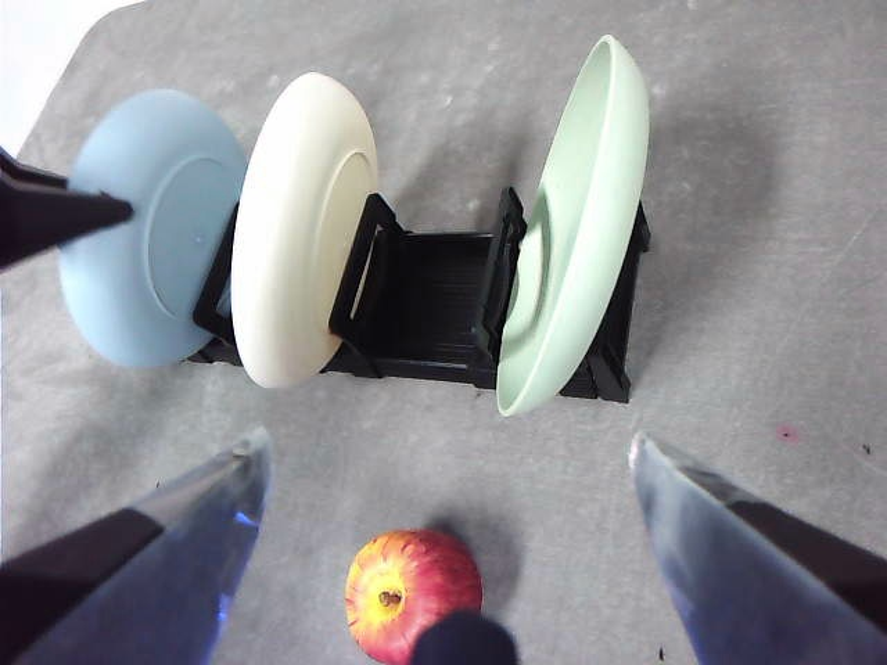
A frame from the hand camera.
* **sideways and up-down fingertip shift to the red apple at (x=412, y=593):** 0.021 m left; 0.169 m down.
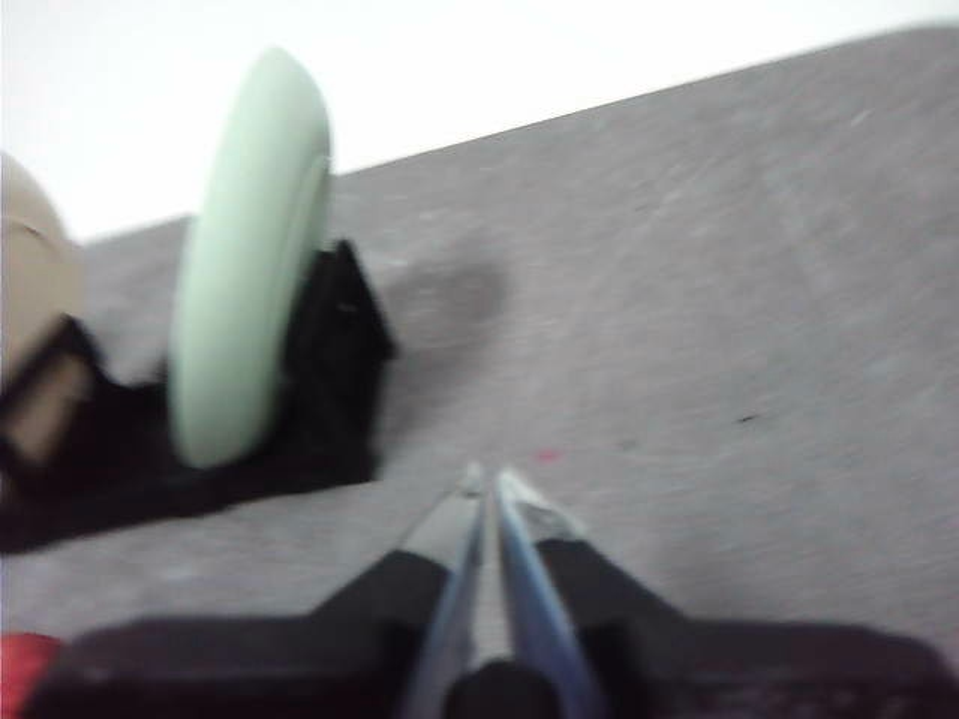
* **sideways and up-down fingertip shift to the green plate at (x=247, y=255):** 0.087 m left; 0.019 m up.
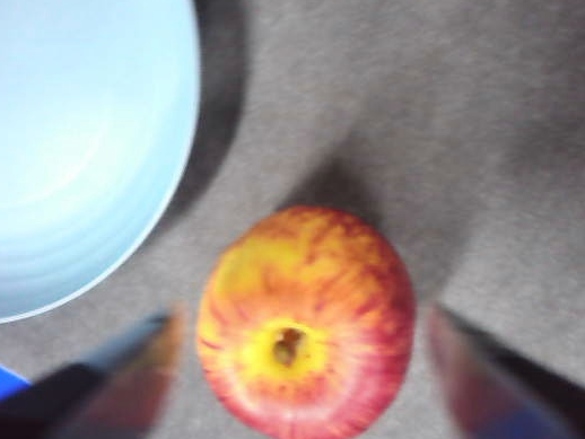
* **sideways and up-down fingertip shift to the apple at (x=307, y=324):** 0.001 m right; 0.003 m down.
